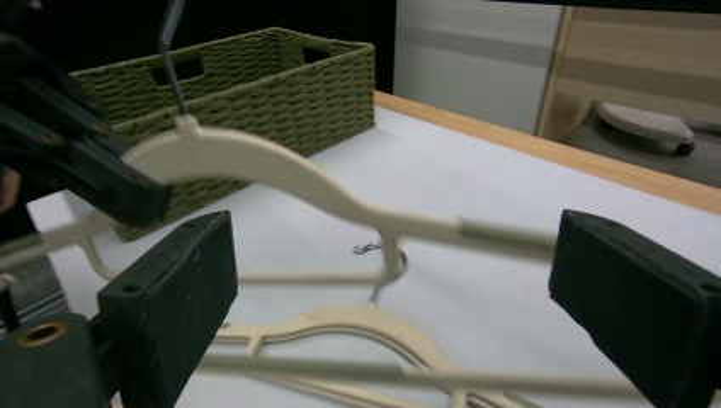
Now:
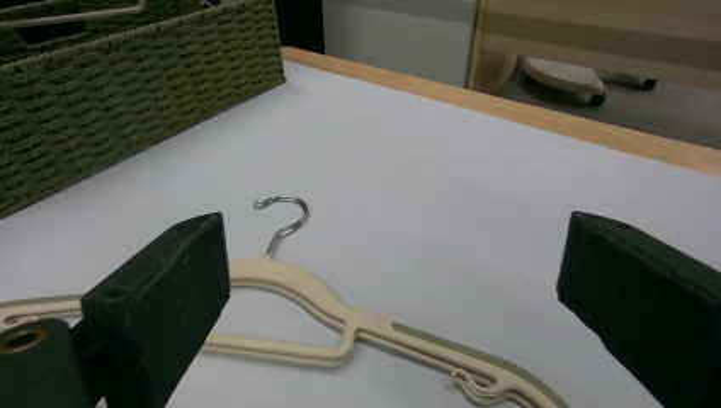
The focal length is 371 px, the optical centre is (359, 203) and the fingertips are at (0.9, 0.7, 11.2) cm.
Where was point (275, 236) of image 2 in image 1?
[377, 284]
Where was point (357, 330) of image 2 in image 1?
[468, 395]
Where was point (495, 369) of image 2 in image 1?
out of view
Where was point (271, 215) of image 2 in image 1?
[371, 261]
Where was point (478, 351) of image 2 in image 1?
out of view
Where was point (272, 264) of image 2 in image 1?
[378, 313]
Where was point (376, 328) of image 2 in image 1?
[487, 395]
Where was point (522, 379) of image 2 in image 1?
out of view
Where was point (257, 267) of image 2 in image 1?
[363, 315]
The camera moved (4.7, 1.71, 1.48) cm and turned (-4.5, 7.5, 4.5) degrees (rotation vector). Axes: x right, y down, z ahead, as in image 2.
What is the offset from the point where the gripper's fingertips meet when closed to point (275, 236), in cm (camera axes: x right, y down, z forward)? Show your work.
In image 1: (377, 284)
Lens distortion: small
With the camera's turn undone = (377, 284) rotated by (4.5, -7.5, -4.5) degrees = (334, 254)
Parallax in x = 334 - 275 = 59 px
Pixels from centre = 334 - 359 = -25 px
Depth = (focal length · move right - pixels from centre · move ahead) / parallax = (371 · 4.7 - (-25) · 1.48) / 59 = (1743.7 - (-37)) / 59 = 1780.7 / 59 = 30.2 cm
Right of the camera = (x - centre x) · depth / focal length = (275 - 359) · 30.2 / 371 = -6.8 cm
Down from the camera = (y - centre y) · depth / focal length = (236 - 203) · 30.2 / 371 = 2.7 cm
Offset = (right, down, depth) - fingertips = (-6.8, 2.7, 30.2) - (0.9, 0.7, 11.2) = (-7.7, 2.0, 19.0) cm
Between the fingers? no
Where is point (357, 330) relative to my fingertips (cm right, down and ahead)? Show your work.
In image 1: (468, 395)
Lens distortion: small
With the camera's turn undone = (468, 395) rotated by (4.5, -7.5, -4.5) degrees = (427, 348)
Parallax in x = 427 - 357 = 70 px
Pixels from centre = 427 - 359 = 68 px
Depth = (focal length · move right - pixels from centre · move ahead) / parallax = (371 · 4.7 - 68 · 1.48) / 70 = (1743.7 - 100.64) / 70 = 1643.06 / 70 = 23.5 cm
Right of the camera = (x - centre x) · depth / focal length = (357 - 359) · 23.5 / 371 = -0.1 cm
Down from the camera = (y - centre y) · depth / focal length = (330 - 203) · 23.5 / 371 = 8.0 cm
Offset = (right, down, depth) - fingertips = (-0.1, 8.0, 23.5) - (0.9, 0.7, 11.2) = (-1.0, 7.3, 12.3) cm
Between the fingers? no
